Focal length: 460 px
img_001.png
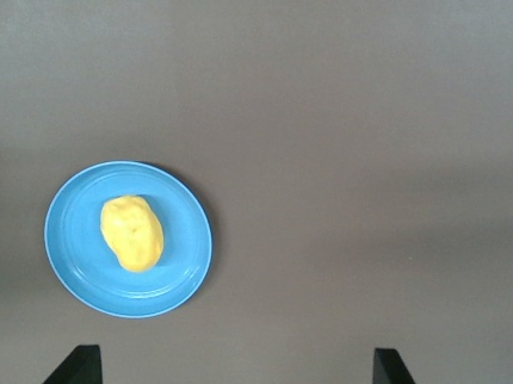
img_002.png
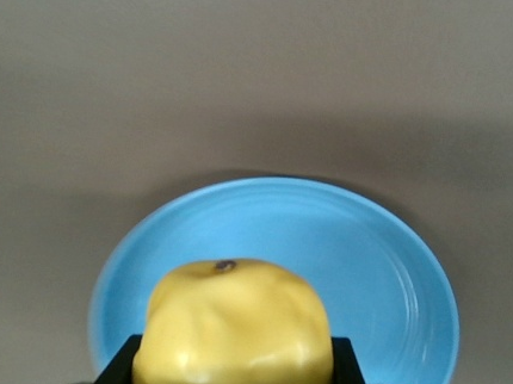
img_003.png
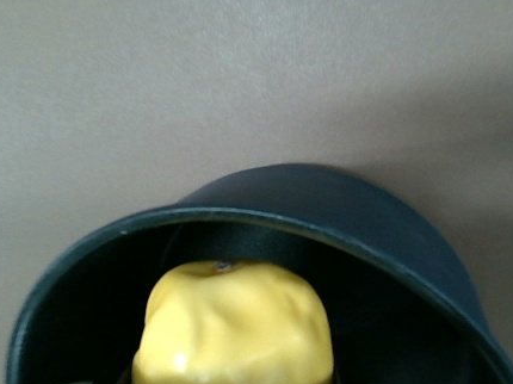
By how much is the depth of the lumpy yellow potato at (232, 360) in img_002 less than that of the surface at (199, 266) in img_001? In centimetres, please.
44.7 centimetres
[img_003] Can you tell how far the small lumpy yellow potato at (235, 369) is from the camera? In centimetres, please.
Around 11.7 centimetres
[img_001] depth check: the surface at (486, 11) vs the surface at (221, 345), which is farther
The surface at (221, 345)
